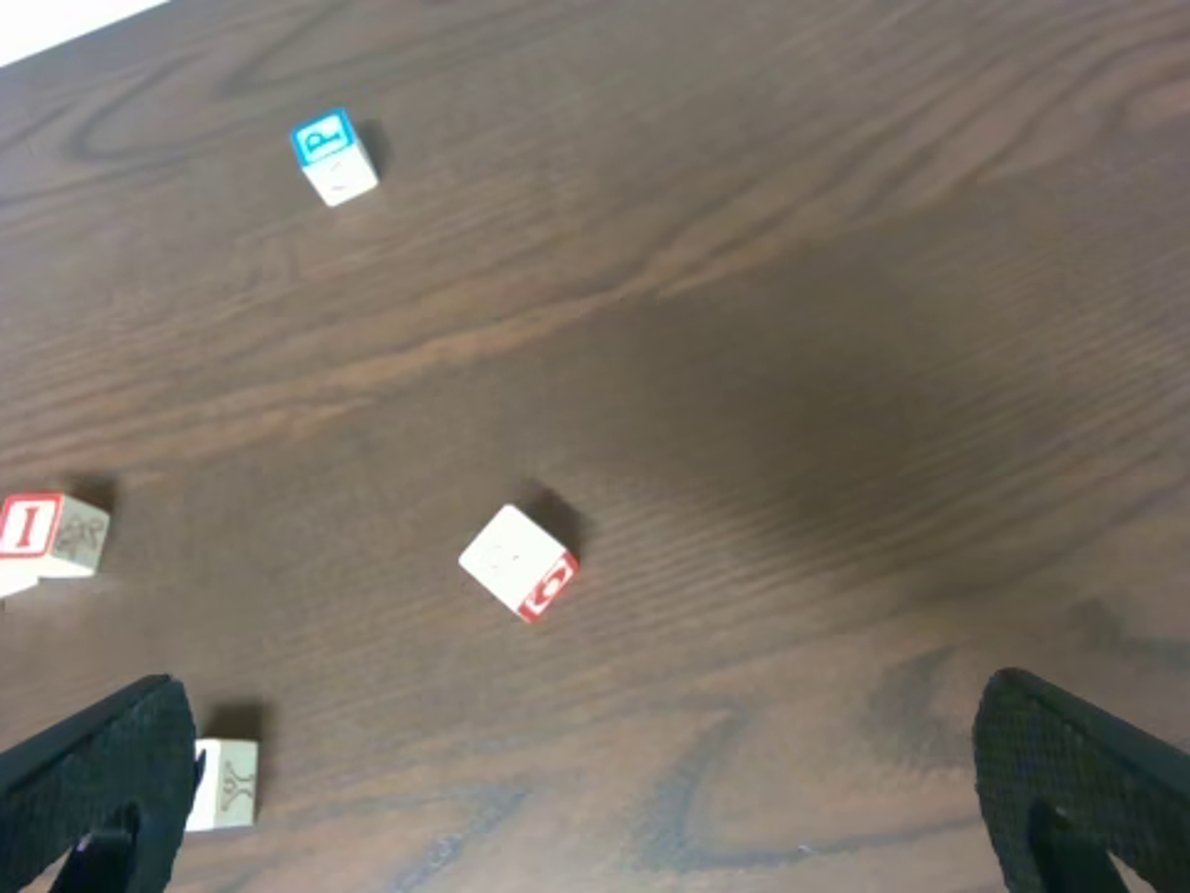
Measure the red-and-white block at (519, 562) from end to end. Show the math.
True span ≈ 3.6 cm
Edges: (484, 531), (555, 594)
Span in pixels = √((555 − 484)² + (594 − 531)²) = 95 px
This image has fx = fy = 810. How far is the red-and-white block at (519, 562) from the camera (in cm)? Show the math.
Distance from the camera = focal length × true span ÷ span in pixels = 810 × 3.6 ÷ 95 = 30.7 cm
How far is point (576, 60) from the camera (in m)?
0.435
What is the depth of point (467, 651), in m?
0.320
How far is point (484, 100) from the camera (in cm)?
43.7
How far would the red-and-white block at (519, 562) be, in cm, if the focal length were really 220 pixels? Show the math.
Distance from the camera = focal length × true span ÷ span in pixels = 220 × 3.6 ÷ 95 = 8.3 cm
